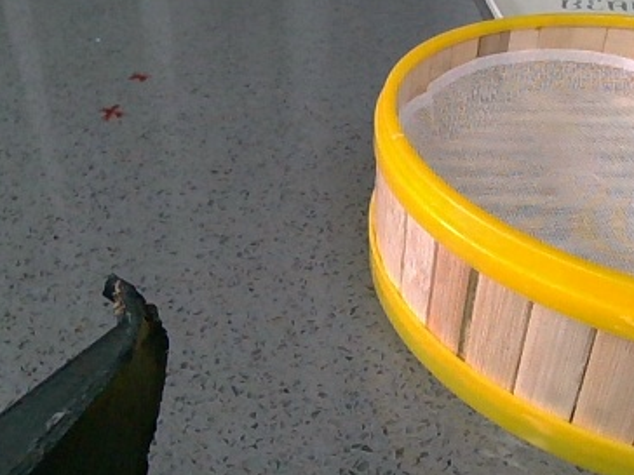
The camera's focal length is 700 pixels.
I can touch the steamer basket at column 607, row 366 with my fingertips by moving 49 mm right, 64 mm down and 57 mm forward.
